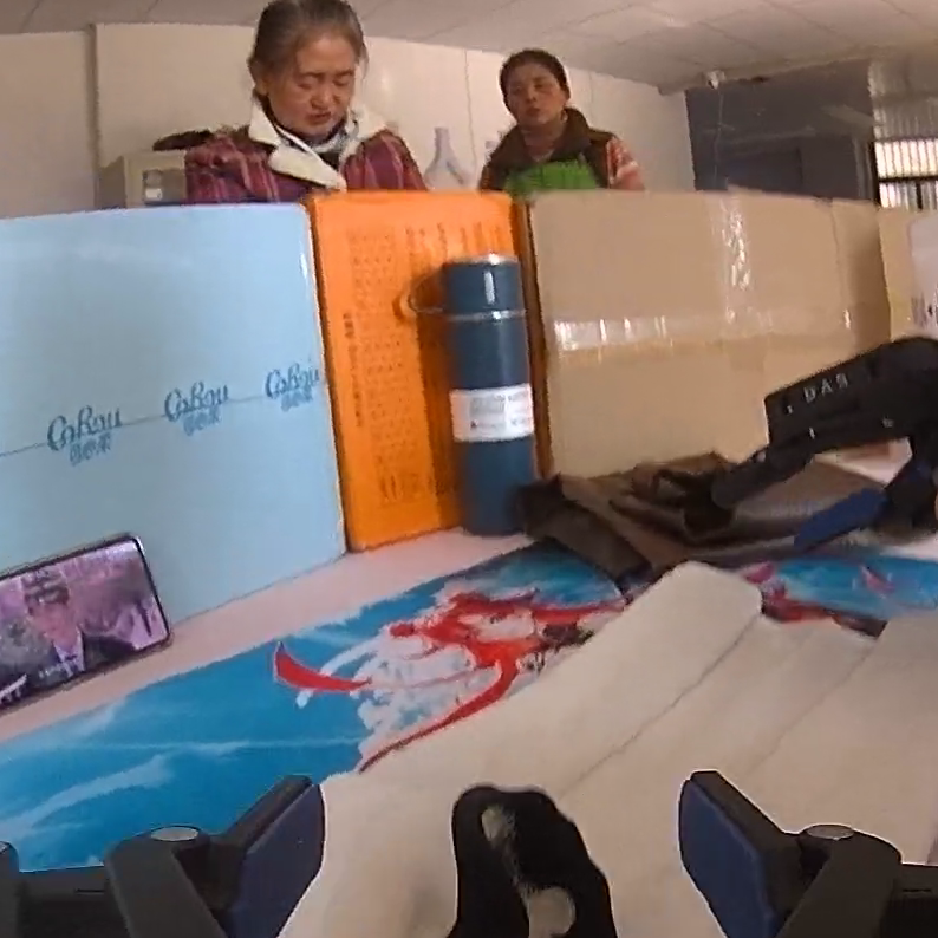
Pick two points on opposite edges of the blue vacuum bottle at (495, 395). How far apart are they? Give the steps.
Actual size: about 6.6 cm
Endpoints: (450, 399), (531, 392)
Size in pixels = sqrt((531 - 450)^2 + (399 - 392)^2) = 81 px
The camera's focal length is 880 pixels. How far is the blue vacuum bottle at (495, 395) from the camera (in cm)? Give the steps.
Distance = focal length * actual size / size in pixels = 880 * 6.6 / 81 = 71.7 cm
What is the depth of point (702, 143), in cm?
595.6
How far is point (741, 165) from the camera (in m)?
5.848
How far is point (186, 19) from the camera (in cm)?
362.1
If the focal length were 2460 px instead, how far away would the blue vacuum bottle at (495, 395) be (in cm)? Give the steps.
Distance = focal length * actual size / size in pixels = 2460 * 6.6 / 81 = 200.4 cm
